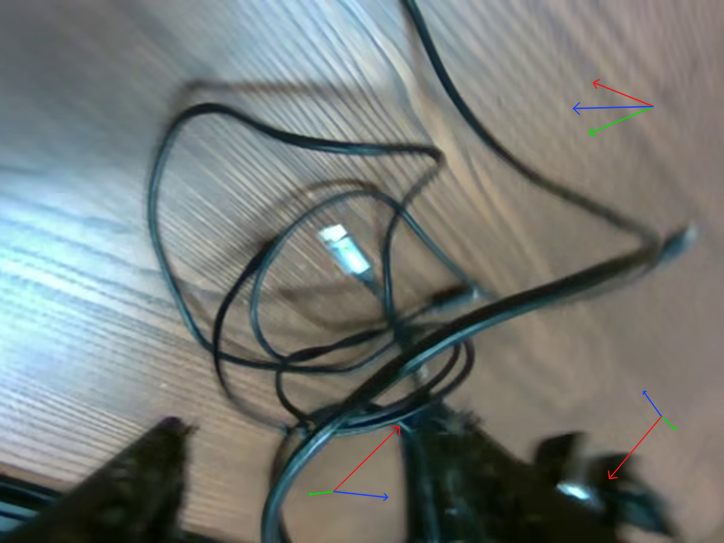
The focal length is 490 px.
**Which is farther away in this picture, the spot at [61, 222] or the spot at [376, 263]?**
The spot at [376, 263]

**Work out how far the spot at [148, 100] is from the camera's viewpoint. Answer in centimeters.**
About 22.7 cm

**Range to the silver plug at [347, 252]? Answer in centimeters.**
About 30.8 cm

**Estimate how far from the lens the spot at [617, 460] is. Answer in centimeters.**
About 28.1 cm

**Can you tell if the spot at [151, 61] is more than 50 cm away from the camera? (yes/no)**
No

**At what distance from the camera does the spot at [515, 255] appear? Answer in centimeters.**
About 35.5 cm

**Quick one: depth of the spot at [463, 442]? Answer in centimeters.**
About 9.1 cm

